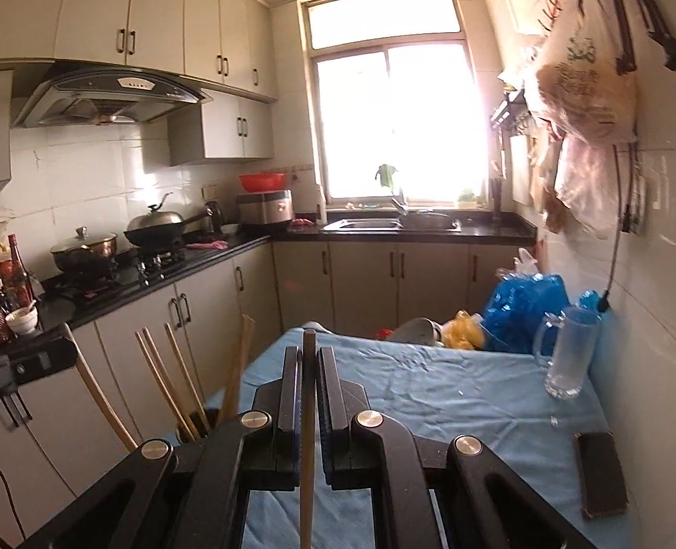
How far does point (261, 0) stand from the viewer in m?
1.687

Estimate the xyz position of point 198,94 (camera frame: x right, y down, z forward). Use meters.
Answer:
(-0.642, -0.865, 1.238)

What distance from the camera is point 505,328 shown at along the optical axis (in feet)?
2.633

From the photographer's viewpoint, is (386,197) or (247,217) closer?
(247,217)

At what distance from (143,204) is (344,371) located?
1.521m

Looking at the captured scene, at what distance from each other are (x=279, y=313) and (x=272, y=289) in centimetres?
19.0

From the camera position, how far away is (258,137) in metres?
2.023

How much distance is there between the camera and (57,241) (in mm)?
1018

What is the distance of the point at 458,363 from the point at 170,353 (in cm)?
105.7

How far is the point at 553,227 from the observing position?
37.10 inches

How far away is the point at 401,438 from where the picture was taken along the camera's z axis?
2.84 inches

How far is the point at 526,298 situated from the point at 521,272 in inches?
18.92

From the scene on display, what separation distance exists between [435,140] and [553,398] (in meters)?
1.850

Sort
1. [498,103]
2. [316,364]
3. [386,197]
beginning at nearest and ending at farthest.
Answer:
[316,364]
[498,103]
[386,197]

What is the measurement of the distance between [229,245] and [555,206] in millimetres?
1461

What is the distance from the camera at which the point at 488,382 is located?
533 millimetres

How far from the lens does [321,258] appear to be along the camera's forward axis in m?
1.734

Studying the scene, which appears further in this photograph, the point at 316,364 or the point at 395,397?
the point at 395,397

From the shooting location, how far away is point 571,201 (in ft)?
1.968

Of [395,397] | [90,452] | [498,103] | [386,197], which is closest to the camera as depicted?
[395,397]

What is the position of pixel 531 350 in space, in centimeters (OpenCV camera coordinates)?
(51.2, 19.6, 70.9)

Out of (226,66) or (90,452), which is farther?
(226,66)

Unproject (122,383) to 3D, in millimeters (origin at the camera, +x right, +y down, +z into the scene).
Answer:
(-749, 390, 892)
